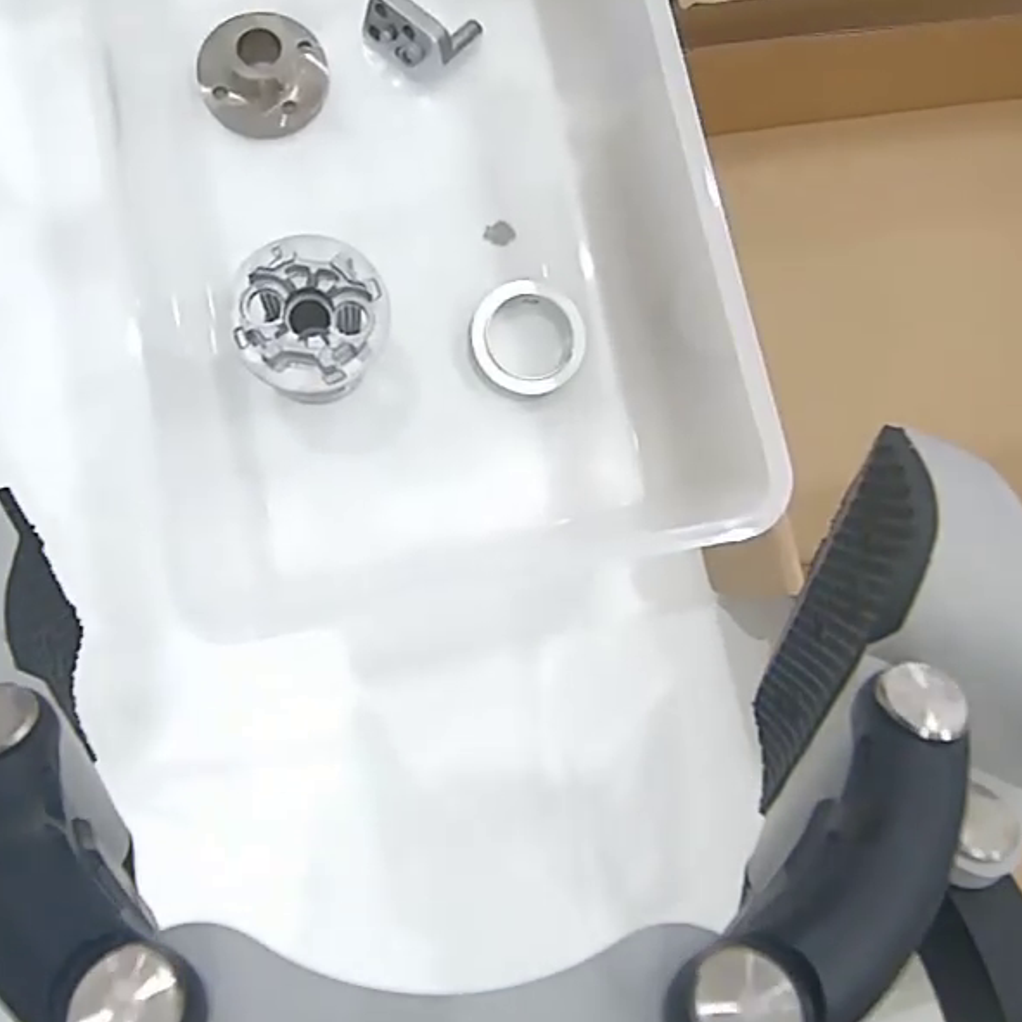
- If the image is revealed gradually from the bottom up, which of the flanged hub or the gear-like disc appears last?
= the flanged hub
- Of the left or right border of the picture, which does the flanged hub sit nearer to?
= left
- A hand reaching in from which edge of the photo is more likely to knock the gear-like disc, left or right?
= left
